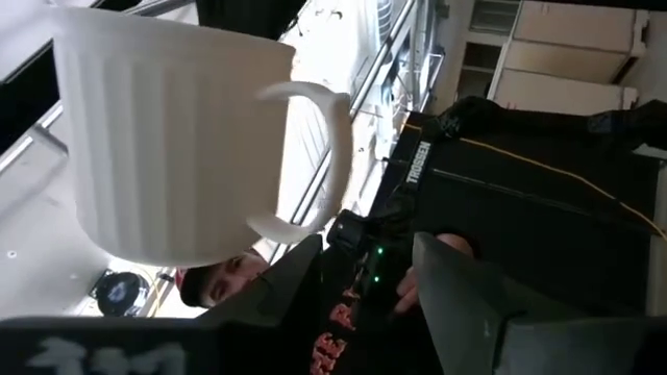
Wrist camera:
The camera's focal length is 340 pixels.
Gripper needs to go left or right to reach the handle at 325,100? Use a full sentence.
With the gripper as reference, the handle at 325,100 sits to the left.
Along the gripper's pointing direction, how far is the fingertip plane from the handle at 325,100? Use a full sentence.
The approach depth from the fingertips to the handle at 325,100 is about 1.9 cm.
